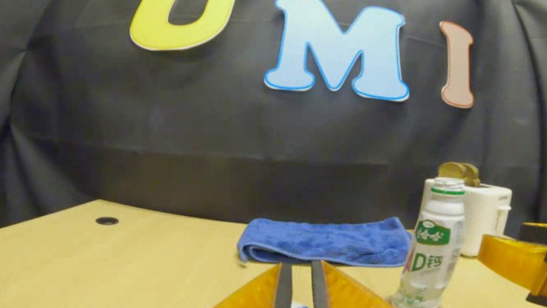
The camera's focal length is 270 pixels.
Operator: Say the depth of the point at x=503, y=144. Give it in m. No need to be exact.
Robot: approx. 0.61 metres
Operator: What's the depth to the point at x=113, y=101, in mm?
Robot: approx. 612 millimetres
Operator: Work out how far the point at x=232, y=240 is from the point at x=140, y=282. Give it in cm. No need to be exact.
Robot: approx. 26 centimetres
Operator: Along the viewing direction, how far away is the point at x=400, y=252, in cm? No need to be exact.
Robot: approx. 42 centimetres
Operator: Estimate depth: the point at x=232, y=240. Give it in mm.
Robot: approx. 538 millimetres
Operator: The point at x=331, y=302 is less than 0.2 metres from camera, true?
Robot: yes
